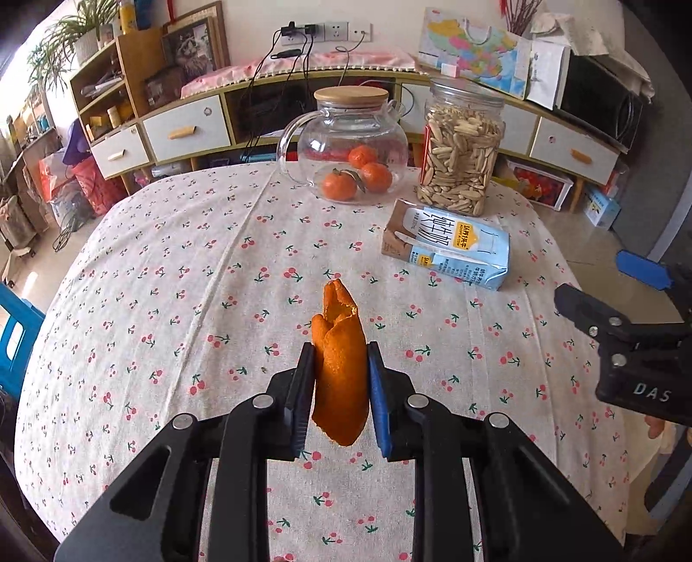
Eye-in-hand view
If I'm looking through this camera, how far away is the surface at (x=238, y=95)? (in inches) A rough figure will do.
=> Somewhere near 26 inches.
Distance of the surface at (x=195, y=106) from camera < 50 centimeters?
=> No.
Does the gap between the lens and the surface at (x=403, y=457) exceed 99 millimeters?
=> No.
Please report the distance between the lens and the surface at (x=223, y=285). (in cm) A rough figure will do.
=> Looks like 23 centimeters.
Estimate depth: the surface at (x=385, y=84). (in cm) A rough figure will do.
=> About 62 centimeters.
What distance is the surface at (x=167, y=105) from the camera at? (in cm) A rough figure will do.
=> Estimated at 63 centimeters.
